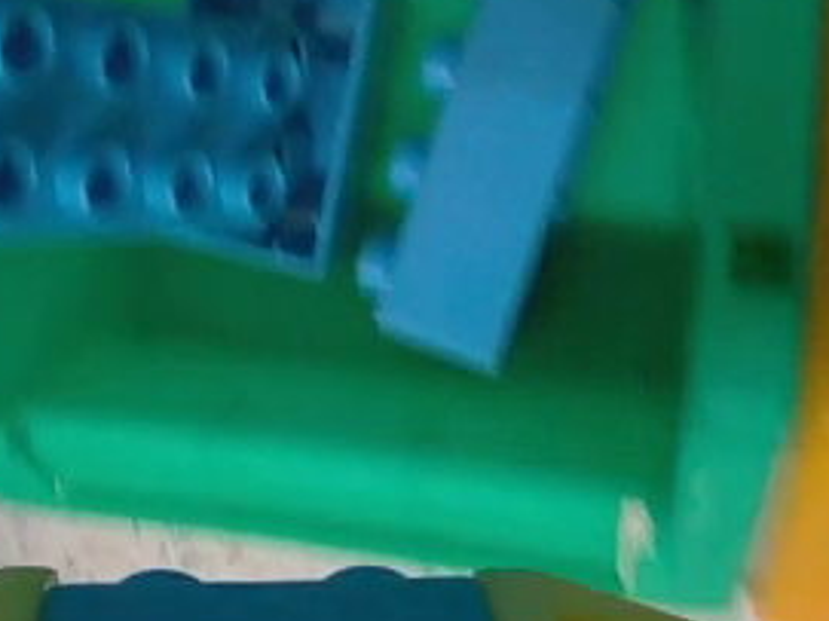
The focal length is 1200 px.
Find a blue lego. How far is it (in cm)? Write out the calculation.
Position in the image: (448, 279)
Edges: (442, 118), (578, 165)
Size in pixels = sqrt((578 - 442)^2 + (165 - 118)^2) = 144 px
True size ≈ 2.0 cm
Distance = focal length * true size / size in pixels = 1200 * 2.0 / 144 = 16.7 cm
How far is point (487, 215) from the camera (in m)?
0.17
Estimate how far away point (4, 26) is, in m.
0.14
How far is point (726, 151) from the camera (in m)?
0.12
